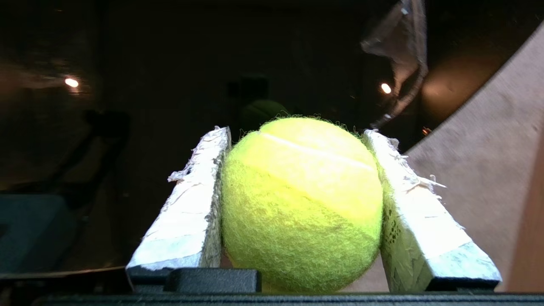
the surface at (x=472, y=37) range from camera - 9 inches
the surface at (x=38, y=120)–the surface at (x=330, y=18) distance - 9 inches
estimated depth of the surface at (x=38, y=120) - 8 inches
